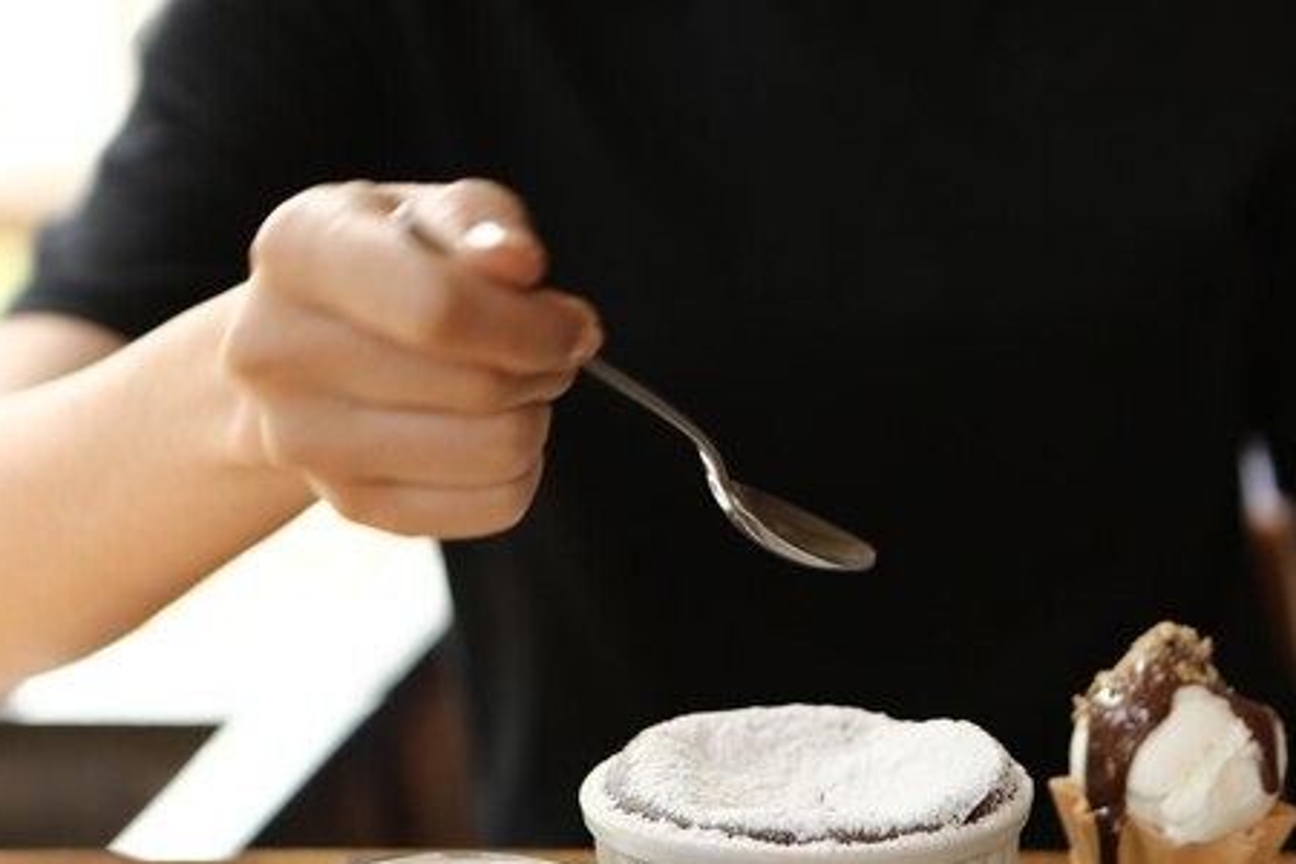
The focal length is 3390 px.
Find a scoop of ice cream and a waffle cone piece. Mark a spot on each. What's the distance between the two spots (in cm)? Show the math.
Scoop of ice cream: pixel (1176, 741), depth: about 74.1 cm
Waffle cone piece: pixel (1167, 859), depth: about 74.5 cm
Gap in the image plane: about 2.6 cm
Depth gap = 74.5 - 74.1 = 0.4 cm
Distance = sqrt(gap in the image plane^2 + depth gap^2) = sqrt(2.6^2 + 0.4^2) = 2.6 cm
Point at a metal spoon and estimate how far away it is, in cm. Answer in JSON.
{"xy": [724, 491], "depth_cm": 74.9}
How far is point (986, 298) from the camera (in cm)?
94.4
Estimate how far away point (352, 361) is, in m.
0.658
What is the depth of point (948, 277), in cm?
94.0
